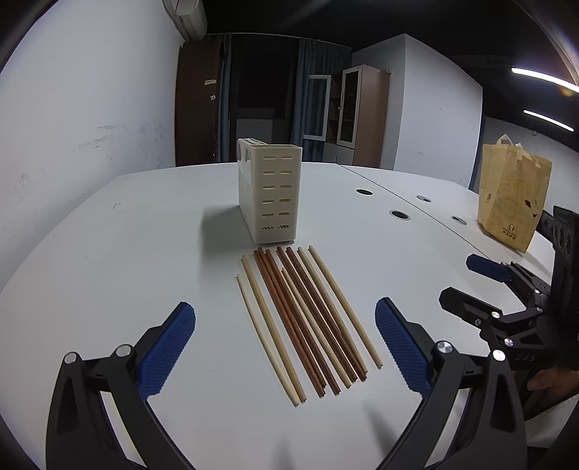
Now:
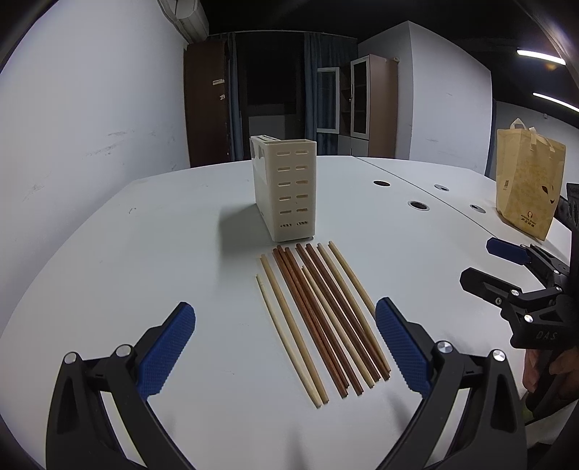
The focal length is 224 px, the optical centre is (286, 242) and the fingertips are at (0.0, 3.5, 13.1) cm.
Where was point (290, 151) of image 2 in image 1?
[276, 156]
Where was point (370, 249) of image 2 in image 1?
[349, 255]
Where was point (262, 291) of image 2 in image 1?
[242, 292]
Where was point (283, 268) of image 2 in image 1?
[264, 269]
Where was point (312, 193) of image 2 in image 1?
[295, 197]
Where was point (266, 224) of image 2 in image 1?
[248, 226]
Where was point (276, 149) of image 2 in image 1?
[262, 153]
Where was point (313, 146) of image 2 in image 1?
[299, 152]
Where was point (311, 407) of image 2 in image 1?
[289, 405]
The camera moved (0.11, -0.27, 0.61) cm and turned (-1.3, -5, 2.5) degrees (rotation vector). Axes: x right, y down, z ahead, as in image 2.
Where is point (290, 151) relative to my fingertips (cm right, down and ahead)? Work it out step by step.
In image 1: (276, 156)
Lens distortion: small
Corrected for the turn = (276, 156) rotated by (1.3, 5, -2.5) degrees = (292, 150)
Disparity in x = 292 − 290 = 2 px, too small to triangulate
Estimated depth ≈ 27.7 cm
Right of the camera ≈ 0.6 cm
Down from the camera ≈ -12.0 cm
From the fingertips = (right, down, depth) − fingertips = (0.6, -12.0, 27.7) − (0.0, 3.5, 13.1) = (0.6, -15.5, 14.6) cm
If I closed now, would that point be between the fingertips? no
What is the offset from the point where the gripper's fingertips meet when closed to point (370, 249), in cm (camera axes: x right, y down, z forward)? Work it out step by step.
In image 1: (349, 255)
Lens distortion: small
Corrected for the turn = (349, 255) rotated by (1.3, 5, -2.5) degrees = (371, 247)
Disparity in y = 247 − 249 = -2 px, too small to triangulate
Estimated depth ≈ 31.4 cm
Right of the camera ≈ 12.3 cm
Down from the camera ≈ 1.0 cm
From the fingertips = (right, down, depth) − fingertips = (12.3, 1.0, 31.4) − (0.0, 3.5, 13.1) = (12.3, -2.5, 18.3) cm
If I closed now, would that point be between the fingertips? no
